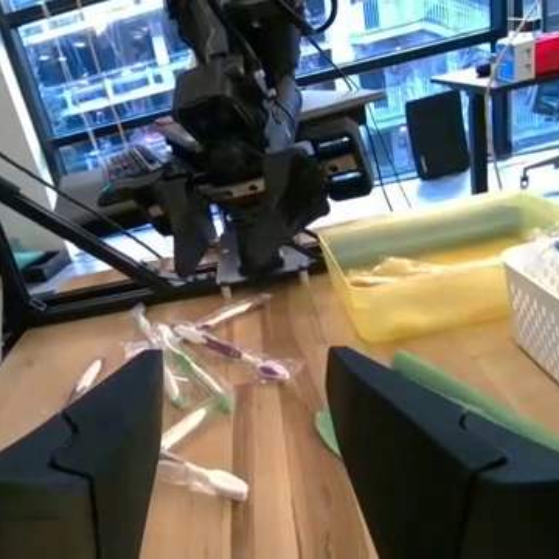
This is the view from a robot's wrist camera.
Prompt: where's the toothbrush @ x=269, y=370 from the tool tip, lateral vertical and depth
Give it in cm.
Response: Right 5.1 centimetres / down 20.0 centimetres / forward 33.2 centimetres.

